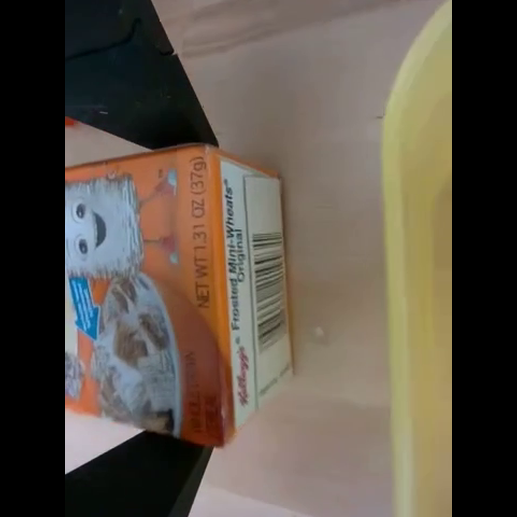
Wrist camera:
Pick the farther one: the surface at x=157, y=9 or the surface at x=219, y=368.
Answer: The surface at x=157, y=9.
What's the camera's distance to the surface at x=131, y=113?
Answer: 8.1 centimetres.
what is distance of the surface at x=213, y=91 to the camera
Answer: 12.1 centimetres.
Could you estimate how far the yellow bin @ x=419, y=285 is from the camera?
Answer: 10.2 centimetres.
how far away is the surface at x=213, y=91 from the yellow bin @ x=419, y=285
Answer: 9.3 centimetres.
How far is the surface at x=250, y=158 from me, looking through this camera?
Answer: 11.9 centimetres.
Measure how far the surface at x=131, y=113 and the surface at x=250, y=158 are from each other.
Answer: 4.6 centimetres.
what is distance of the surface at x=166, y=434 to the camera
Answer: 9.0 centimetres.
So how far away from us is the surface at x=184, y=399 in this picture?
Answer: 8.7 centimetres.
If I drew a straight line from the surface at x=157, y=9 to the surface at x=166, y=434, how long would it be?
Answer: 14.1 centimetres.
